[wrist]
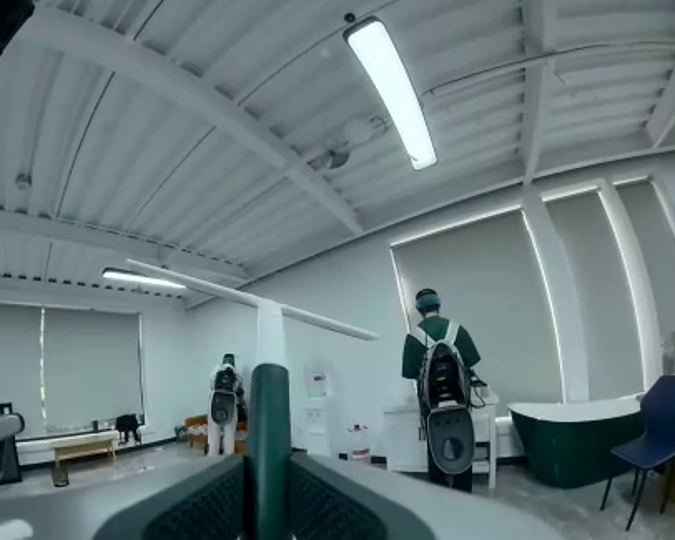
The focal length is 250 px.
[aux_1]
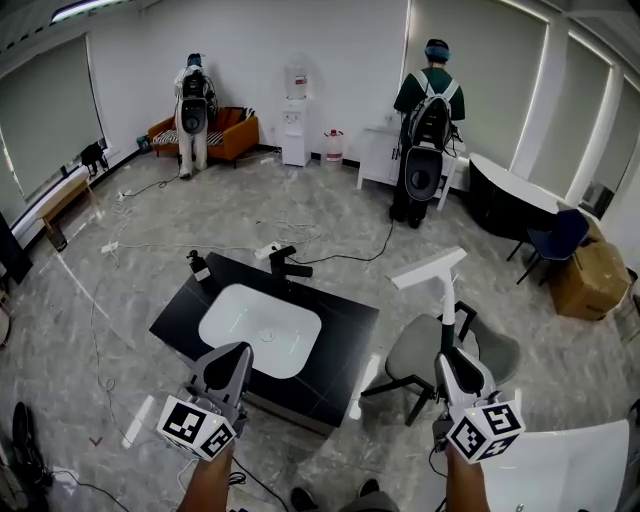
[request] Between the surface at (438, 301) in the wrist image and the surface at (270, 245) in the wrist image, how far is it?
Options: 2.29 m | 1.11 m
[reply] 2.29 m
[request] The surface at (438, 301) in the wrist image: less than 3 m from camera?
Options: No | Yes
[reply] Yes
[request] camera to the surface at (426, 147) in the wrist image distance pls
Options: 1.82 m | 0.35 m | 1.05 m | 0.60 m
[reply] 1.82 m
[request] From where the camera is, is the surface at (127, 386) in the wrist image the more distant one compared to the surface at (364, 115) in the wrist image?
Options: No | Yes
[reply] Yes
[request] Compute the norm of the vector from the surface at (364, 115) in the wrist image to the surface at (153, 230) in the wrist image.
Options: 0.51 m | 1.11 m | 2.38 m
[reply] 2.38 m
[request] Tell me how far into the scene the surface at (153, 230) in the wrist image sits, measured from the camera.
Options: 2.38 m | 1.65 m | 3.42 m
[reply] 2.38 m
